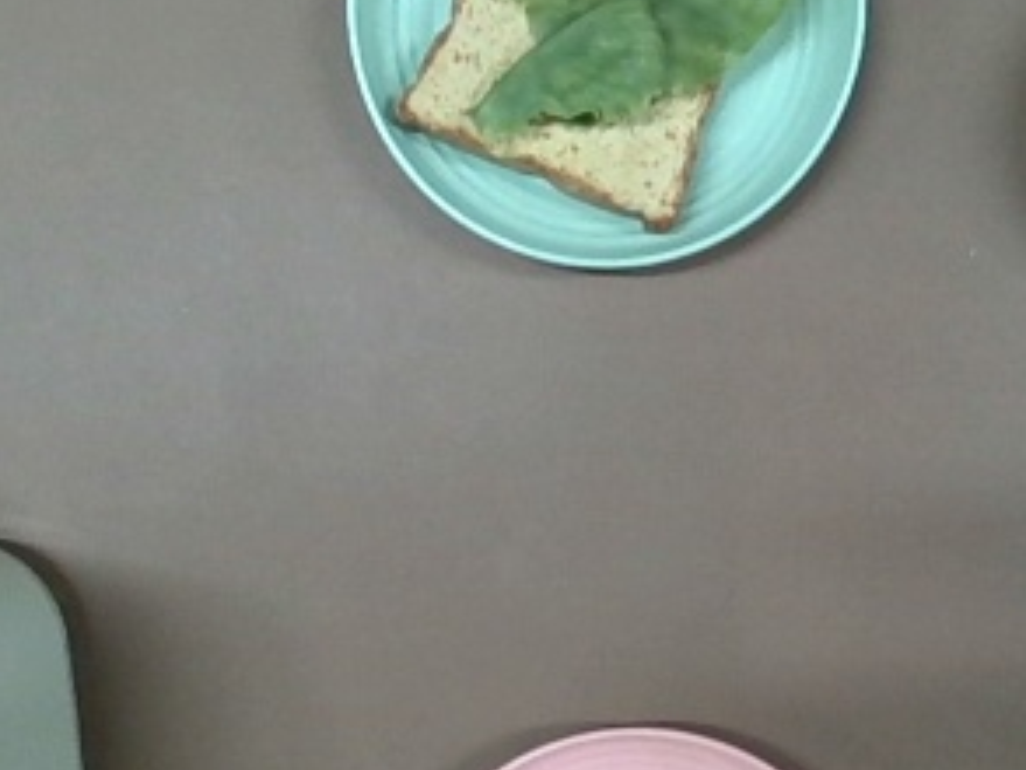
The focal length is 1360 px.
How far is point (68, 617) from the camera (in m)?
0.566
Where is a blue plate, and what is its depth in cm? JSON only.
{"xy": [789, 92], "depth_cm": 53.0}
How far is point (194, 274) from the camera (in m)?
0.552
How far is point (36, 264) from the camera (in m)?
0.553
